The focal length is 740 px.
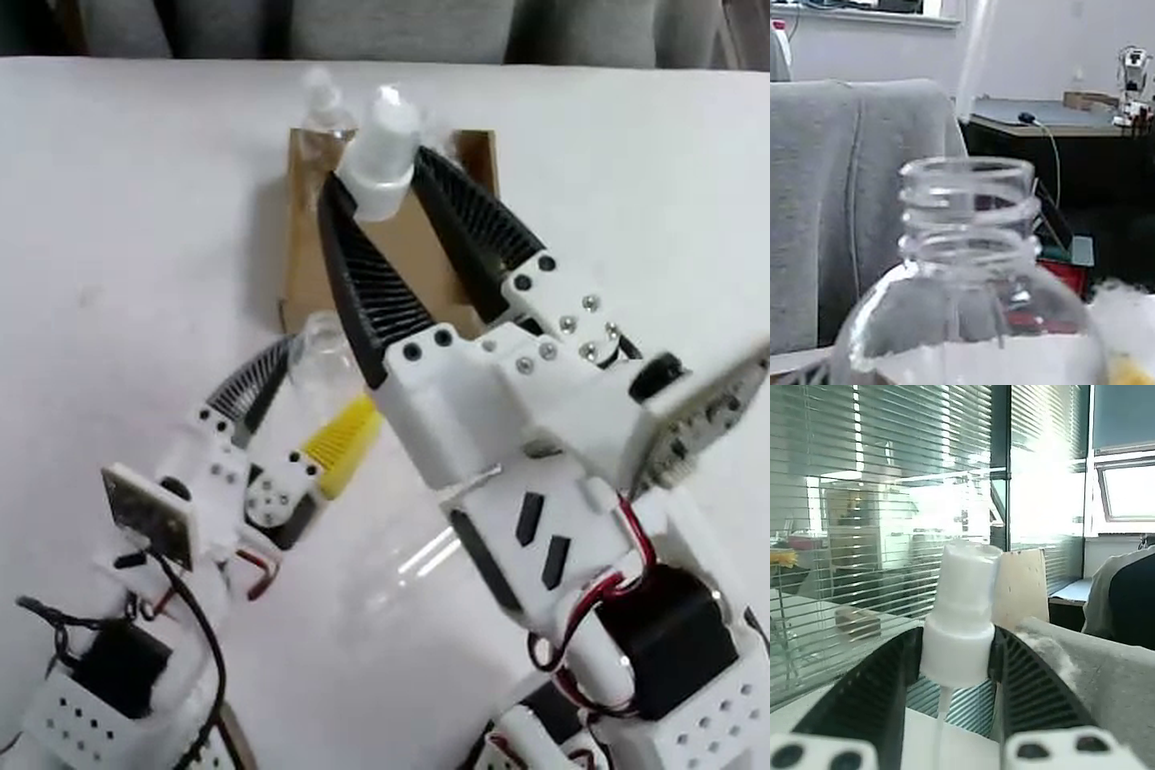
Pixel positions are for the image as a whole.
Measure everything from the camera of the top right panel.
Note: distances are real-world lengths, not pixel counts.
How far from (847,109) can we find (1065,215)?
1545mm

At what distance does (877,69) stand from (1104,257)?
1068mm

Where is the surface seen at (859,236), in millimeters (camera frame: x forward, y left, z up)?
(560, 78, -33)

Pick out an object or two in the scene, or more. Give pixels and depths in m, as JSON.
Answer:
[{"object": "uncapped bottle", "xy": [971, 316], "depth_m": 0.108}]

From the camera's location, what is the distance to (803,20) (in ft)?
7.90

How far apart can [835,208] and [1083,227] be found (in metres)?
1.46

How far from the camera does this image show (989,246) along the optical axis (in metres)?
0.11

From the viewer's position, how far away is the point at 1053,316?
112 millimetres

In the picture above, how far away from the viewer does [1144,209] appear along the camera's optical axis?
2122 millimetres

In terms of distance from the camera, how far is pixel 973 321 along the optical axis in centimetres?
10.7

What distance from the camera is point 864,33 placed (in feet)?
8.14

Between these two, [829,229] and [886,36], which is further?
[886,36]

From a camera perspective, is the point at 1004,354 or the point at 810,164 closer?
the point at 1004,354

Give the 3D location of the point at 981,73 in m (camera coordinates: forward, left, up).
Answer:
(2.631, -0.066, 0.419)

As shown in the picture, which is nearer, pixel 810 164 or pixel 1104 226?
pixel 810 164

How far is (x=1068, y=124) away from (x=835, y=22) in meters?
0.89

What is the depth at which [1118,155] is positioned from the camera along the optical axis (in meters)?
2.13

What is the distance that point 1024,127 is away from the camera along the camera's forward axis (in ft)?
6.36
